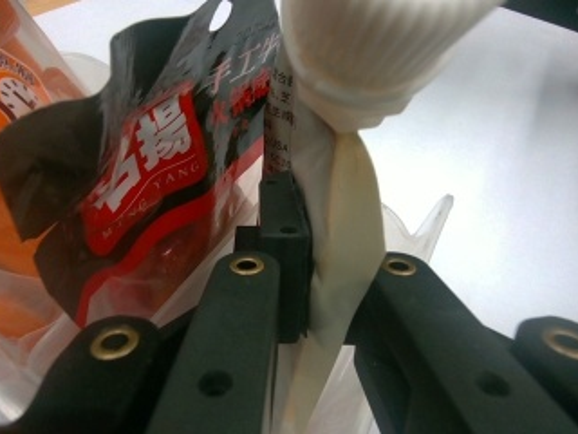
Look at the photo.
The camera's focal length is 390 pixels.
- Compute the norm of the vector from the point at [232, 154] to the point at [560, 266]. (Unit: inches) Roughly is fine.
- Roughly 9 in in a straight line.
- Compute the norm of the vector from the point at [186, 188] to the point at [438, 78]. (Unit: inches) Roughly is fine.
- Roughly 13 in in a straight line.
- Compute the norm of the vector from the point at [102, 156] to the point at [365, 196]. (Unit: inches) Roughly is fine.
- Roughly 2 in in a straight line.
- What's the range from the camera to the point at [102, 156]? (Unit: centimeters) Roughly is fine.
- About 8 cm from the camera.
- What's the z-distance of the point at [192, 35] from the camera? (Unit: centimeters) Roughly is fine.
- I'd estimate 8 cm.
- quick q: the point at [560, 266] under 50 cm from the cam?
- yes
